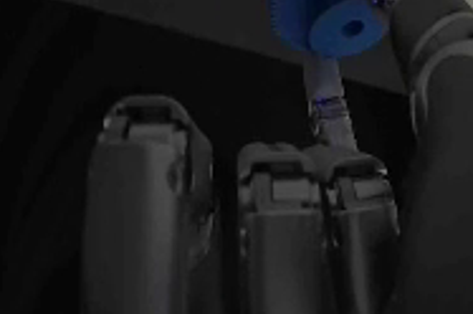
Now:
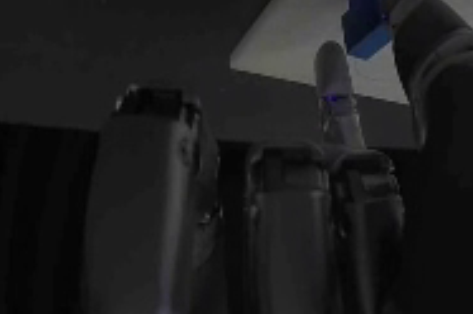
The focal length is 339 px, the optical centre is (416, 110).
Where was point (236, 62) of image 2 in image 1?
out of view
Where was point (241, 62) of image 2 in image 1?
out of view
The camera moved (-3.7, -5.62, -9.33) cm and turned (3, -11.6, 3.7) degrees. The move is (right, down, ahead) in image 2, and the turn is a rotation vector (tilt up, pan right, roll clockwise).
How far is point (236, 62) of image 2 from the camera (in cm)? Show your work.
Match in image 1: out of view, so can't triangulate
Estimated depth ≈ 16.5 cm
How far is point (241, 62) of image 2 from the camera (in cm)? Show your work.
Match in image 1: out of view, so can't triangulate
Estimated depth ≈ 16.8 cm
